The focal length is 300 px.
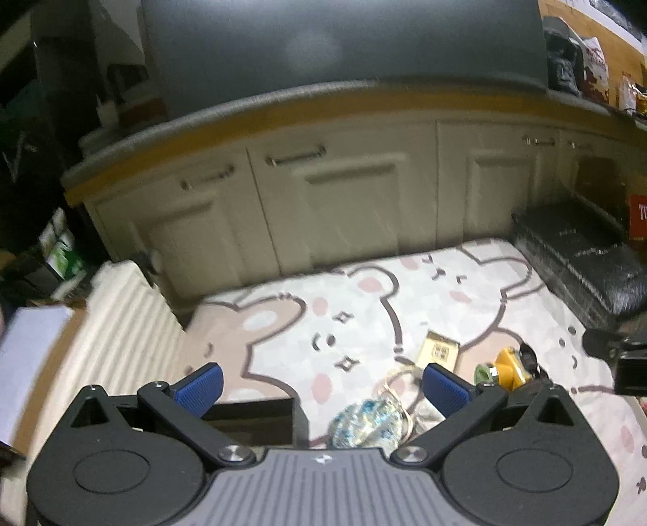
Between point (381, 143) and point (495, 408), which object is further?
point (381, 143)

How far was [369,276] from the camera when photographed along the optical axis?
1.945ft

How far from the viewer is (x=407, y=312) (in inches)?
19.99

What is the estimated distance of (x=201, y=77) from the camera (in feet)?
1.169

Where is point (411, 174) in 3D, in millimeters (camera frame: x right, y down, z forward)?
(174, -232, 535)

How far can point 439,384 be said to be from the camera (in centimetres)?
11.5

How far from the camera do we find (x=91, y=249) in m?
0.545

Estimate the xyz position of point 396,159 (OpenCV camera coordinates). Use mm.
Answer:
(139, -253, 513)

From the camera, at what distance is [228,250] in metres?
0.599

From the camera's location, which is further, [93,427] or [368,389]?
[368,389]

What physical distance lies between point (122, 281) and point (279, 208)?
317 mm

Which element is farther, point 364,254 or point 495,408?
point 364,254

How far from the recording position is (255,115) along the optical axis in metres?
0.410

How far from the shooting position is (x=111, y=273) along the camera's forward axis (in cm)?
42.3

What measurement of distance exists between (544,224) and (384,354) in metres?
0.481

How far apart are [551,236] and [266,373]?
628 millimetres

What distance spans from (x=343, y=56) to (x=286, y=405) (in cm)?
50.9

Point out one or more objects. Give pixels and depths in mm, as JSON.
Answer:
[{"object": "cartoon-bear printed mat", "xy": [364, 308], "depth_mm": 534}, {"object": "dark-topped counter", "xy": [283, 101], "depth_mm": 399}]
